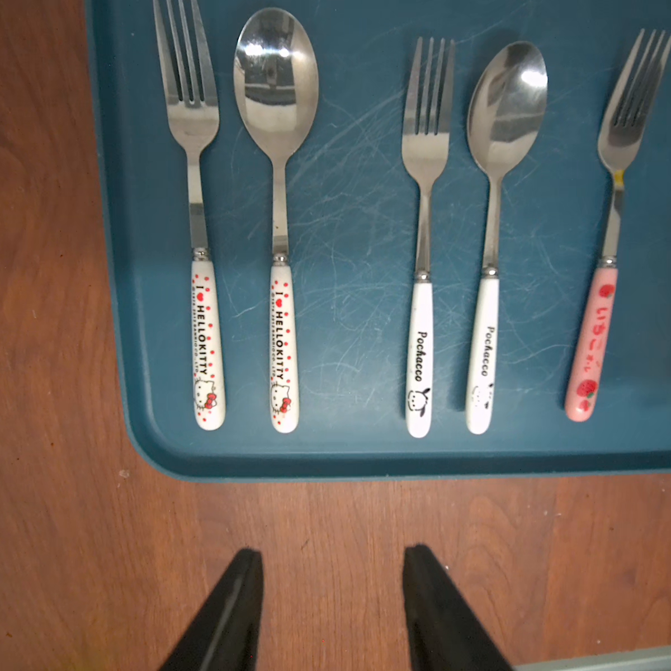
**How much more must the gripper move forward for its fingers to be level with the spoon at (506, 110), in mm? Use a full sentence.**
The forward distance from the fingertips along the tool axis to the spoon at (506, 110) is 138 millimeters.

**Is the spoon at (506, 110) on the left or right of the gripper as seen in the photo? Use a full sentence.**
For alignment with the spoon at (506, 110), the direction of travel is right.

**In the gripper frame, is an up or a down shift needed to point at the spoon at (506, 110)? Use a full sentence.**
In gripper coordinates, the vertical direction toward the spoon at (506, 110) is up.

